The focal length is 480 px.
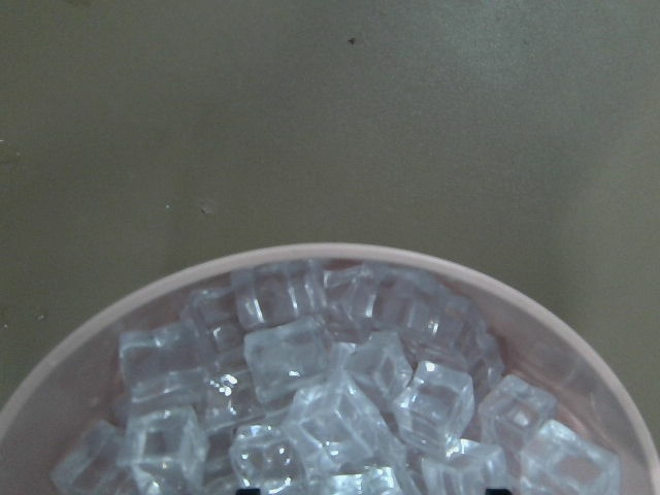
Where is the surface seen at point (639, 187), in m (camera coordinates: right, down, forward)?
(0.142, -0.027, 0.218)

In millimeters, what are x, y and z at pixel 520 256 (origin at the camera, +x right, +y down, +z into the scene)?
(88, 5, 222)

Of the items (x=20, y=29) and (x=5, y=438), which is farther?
(x=20, y=29)

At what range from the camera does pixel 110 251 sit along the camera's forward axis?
0.213 metres

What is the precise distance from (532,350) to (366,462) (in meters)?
0.065

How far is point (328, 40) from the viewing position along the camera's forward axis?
20.1cm

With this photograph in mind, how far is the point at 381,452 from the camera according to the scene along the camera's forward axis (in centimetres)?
15.9

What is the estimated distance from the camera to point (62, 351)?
118mm

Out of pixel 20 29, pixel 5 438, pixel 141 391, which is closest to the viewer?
pixel 5 438

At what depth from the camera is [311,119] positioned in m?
0.206

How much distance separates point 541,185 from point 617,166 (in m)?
0.035

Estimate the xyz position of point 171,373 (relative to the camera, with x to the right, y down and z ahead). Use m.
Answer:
(-0.052, 0.042, 0.157)

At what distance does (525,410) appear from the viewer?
16.3cm

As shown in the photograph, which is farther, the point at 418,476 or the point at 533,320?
the point at 418,476

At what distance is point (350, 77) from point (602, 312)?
16.2 centimetres

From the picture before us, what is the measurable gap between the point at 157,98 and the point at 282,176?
0.203ft

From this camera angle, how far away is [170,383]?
0.513 ft

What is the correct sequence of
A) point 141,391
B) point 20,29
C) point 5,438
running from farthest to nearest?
point 20,29, point 141,391, point 5,438

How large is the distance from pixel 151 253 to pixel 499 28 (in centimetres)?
18.1

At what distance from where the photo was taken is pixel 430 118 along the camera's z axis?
208 mm

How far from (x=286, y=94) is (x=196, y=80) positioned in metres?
0.038

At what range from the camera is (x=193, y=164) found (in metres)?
0.208

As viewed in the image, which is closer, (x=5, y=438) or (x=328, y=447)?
(x=5, y=438)
